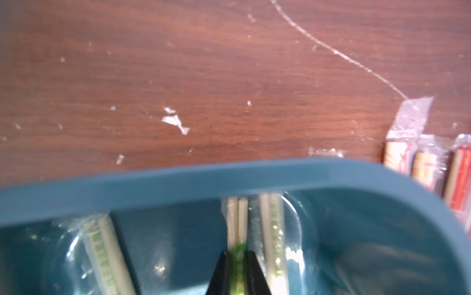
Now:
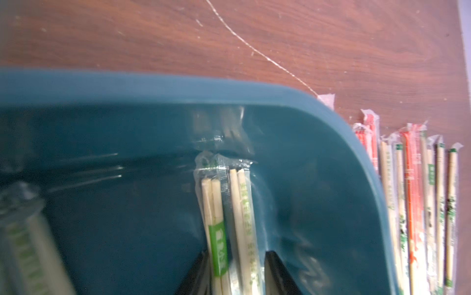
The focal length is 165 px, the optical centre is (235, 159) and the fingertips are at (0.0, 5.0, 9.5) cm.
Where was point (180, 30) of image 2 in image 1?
[229, 31]
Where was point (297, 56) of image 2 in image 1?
[380, 42]
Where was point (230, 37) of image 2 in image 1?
[288, 30]
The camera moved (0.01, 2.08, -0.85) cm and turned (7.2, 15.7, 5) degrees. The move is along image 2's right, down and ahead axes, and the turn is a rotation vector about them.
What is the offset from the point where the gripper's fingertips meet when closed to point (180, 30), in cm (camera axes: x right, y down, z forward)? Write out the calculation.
Same point in image 1: (229, 31)
Lens distortion: small
With the camera's turn undone = (229, 31) rotated by (-7.2, -15.7, -5) degrees = (174, 58)
Disparity in y = 58 - 30 = 28 px
Pixels from centre = 58 - 159 = -101 px
Depth = (focal length × move down - pixels from centre × move ahead) / disparity = (165 × 2.08 - (-101) × (-0.85)) / 28 = (343.2 - 85.85) / 28 = 257.35 / 28 = 9.2 cm
Right of the camera ≈ -3.1 cm
Down from the camera ≈ -6.7 cm
From the fingertips = (right, down, depth) - fingertips = (-3.1, -6.7, 9.2) - (0.0, 5.0, 9.5) = (-3.1, -11.7, -0.3) cm
If I closed now, would that point be between the fingertips? no
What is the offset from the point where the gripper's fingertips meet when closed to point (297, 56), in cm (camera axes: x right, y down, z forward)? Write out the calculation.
Same point in image 1: (380, 42)
Lens distortion: small
With the camera's turn undone = (380, 42) rotated by (-7.2, -15.7, -5) degrees = (300, 78)
Disparity in y = 78 - 56 = 22 px
Pixels from centre = 78 - 159 = -81 px
Depth = (focal length × move down - pixels from centre × move ahead) / disparity = (165 × 2.08 - (-81) × (-0.85)) / 22 = (343.2 - 68.85) / 22 = 274.35 / 22 = 12.5 cm
Right of the camera ≈ 4.7 cm
Down from the camera ≈ -7.3 cm
From the fingertips = (right, down, depth) - fingertips = (4.7, -7.3, 12.5) - (0.0, 5.0, 9.5) = (4.7, -12.3, 3.0) cm
If I closed now, would that point be between the fingertips? no
